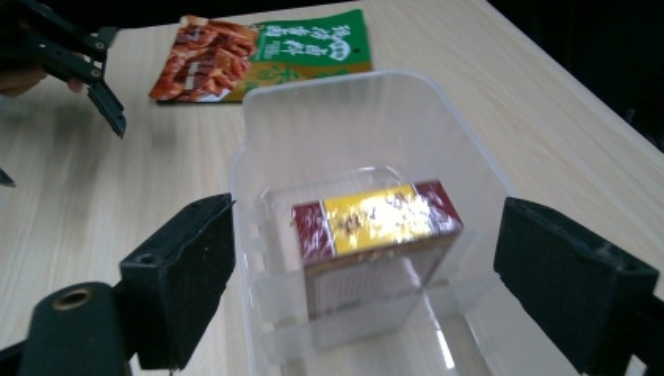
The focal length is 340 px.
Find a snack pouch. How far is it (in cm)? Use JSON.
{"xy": [230, 58], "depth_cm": 37.2}
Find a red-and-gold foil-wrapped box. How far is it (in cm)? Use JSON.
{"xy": [390, 227], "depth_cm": 11.9}
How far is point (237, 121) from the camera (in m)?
0.331
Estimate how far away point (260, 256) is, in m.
0.243
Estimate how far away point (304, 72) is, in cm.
36.7
